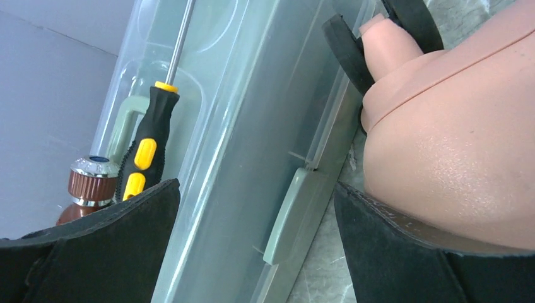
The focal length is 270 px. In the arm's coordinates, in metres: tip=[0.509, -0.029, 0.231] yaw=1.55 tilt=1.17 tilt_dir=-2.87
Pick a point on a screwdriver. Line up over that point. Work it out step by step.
Screwdriver: at (144, 158)
Spot straight below the gripper: (269, 186)
Error right in the image ≈ -0.091 m
Error up in the image ≈ 0.021 m
Image right, in the arm's axes = (cos(yaw), sin(yaw)) = (cos(1.55), sin(1.55)) = (0.021, 1.000)
Image up, in the arm's axes = (-sin(yaw), cos(yaw)) = (-1.000, 0.021)
Move = error right × image right + error up × image up = -0.091 × (0.021, 1.000) + 0.021 × (-1.000, 0.021) = (-0.023, -0.091) m
New position = tip + move = (0.509, -0.029) + (-0.023, -0.091) = (0.486, -0.120) m
Length of the move = √((-0.023)² + (-0.091)²) = 0.094 m
Lined up already (within 0.02 m)? 0.094 ≥ 0.02, so no
